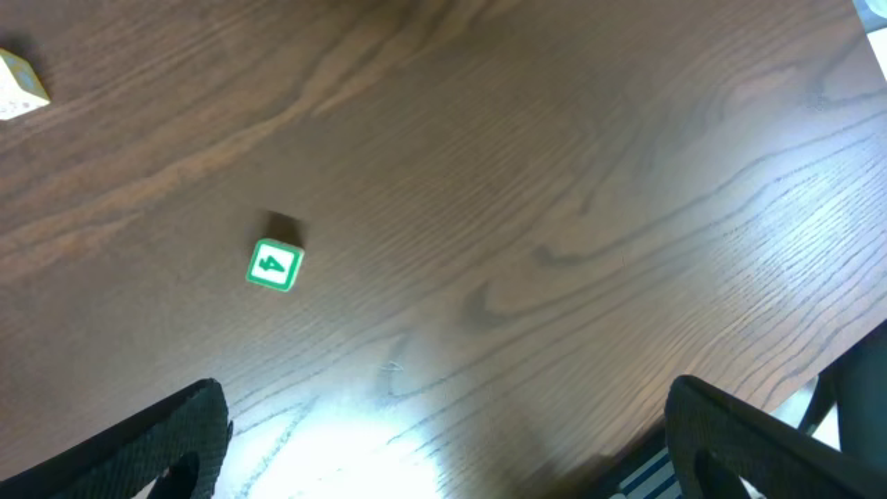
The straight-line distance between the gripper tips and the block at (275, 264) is 24.1 cm.
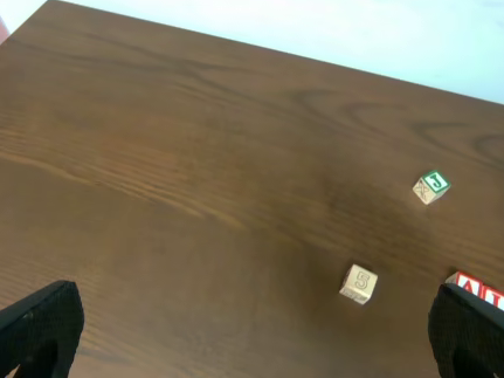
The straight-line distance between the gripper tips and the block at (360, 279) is 36.6 cm.
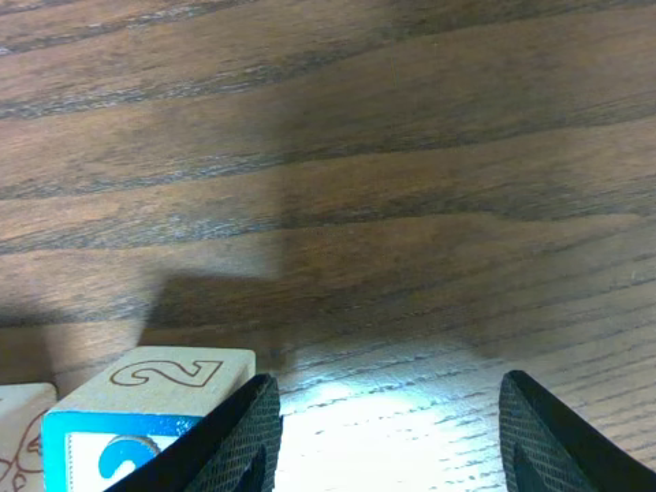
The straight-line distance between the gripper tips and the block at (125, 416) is 4.9 cm.
